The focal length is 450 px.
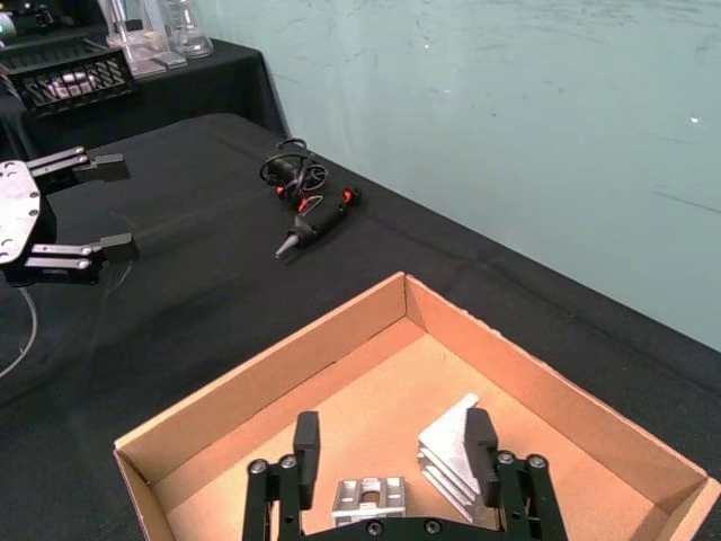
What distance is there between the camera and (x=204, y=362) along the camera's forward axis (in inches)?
12.49

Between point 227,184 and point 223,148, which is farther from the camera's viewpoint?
point 223,148

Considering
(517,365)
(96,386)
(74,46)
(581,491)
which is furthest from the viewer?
(74,46)

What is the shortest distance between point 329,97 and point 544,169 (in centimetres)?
55.5

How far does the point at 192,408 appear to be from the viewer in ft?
0.796

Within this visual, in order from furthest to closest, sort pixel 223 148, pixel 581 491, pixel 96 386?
1. pixel 223 148
2. pixel 96 386
3. pixel 581 491

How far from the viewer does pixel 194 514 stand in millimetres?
232

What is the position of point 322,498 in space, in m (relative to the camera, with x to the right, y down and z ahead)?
(-0.019, 0.120, 0.233)

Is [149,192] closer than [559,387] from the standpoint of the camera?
No

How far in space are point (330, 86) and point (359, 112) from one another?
107mm

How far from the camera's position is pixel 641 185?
0.539m

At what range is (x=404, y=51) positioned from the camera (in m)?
0.758

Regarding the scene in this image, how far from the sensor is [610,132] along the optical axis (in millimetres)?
540

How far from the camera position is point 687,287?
0.549 metres

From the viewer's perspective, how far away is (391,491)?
0.219m

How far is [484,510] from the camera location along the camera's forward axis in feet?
0.699

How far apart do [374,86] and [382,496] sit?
80.2cm

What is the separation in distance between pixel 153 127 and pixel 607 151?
94.9cm

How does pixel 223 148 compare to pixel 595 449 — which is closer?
pixel 595 449

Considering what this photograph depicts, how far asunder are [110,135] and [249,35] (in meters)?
0.453

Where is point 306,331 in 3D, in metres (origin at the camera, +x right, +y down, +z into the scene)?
(-0.033, 0.038, 0.276)

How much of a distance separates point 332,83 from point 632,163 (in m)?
0.645

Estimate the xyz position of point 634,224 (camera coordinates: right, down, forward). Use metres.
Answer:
(0.354, -0.060, 0.567)
